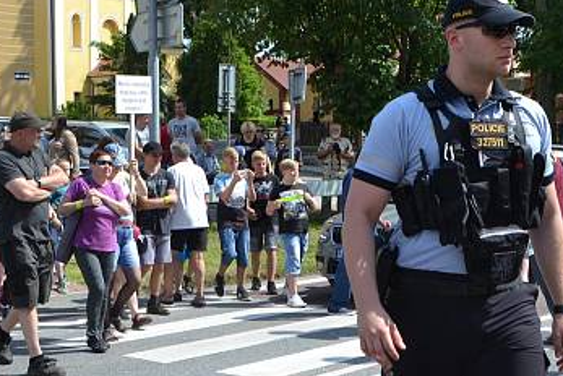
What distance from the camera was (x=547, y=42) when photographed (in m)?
31.6

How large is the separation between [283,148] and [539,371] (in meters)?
21.5

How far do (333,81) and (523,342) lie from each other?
1881 cm

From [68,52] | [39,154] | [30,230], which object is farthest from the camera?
[68,52]

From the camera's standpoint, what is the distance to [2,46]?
3662cm

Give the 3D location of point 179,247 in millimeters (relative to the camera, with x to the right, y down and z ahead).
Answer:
(-1098, 638, 11487)

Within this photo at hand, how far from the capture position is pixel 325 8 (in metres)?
21.1

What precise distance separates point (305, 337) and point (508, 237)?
20.6 feet

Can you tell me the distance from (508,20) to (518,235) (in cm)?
68

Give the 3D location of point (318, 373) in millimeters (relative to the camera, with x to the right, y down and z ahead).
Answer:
(277, 1370, 7818)

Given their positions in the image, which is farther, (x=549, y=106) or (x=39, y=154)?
(x=549, y=106)

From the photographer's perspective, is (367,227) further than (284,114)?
No

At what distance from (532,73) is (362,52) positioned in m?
14.0

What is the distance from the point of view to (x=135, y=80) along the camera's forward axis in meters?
14.4

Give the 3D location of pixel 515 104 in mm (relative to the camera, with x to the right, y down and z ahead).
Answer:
(774, -277, 3482)

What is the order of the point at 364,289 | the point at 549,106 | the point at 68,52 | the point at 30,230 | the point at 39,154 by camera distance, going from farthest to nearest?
the point at 68,52 → the point at 549,106 → the point at 39,154 → the point at 30,230 → the point at 364,289

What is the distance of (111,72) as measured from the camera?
48.1 metres

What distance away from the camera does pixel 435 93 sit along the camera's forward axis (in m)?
3.42

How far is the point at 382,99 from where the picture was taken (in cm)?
2152

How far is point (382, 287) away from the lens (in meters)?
3.36

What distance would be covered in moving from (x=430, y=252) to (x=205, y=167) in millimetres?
15129

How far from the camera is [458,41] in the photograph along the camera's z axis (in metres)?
3.40

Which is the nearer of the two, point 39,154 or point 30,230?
point 30,230
